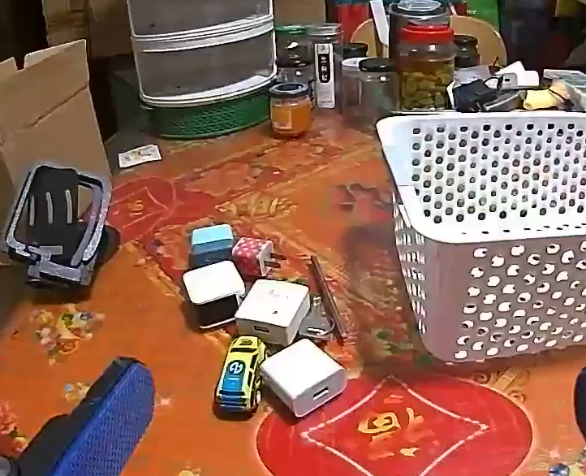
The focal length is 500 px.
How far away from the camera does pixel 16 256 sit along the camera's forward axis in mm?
424

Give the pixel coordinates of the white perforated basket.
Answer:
(558, 226)

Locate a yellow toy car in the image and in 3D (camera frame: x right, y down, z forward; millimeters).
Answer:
(242,376), at (-36, 93, 330)

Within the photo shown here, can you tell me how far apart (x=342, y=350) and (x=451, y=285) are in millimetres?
122

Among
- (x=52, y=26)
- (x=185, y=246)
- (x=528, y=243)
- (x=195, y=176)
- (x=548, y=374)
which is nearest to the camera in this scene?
(x=528, y=243)

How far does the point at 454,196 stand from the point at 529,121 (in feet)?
0.344

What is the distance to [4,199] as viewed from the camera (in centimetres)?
46.5

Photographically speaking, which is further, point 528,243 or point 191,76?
point 191,76

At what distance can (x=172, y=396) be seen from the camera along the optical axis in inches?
13.94

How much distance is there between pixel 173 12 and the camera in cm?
68.8

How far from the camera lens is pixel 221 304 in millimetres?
400

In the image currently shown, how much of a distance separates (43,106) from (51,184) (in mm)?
104

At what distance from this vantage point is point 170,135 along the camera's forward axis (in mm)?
797

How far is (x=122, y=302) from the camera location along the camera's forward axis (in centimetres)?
45.3

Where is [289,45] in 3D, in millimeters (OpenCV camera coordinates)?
(-13, -331, 822)

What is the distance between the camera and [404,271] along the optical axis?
1.319ft

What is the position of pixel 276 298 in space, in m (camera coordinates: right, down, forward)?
(-0.014, 0.048, 0.395)

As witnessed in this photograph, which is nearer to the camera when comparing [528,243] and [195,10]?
[528,243]

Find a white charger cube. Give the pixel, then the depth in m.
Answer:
[303,378], 0.322 m

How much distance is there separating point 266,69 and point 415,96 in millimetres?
252
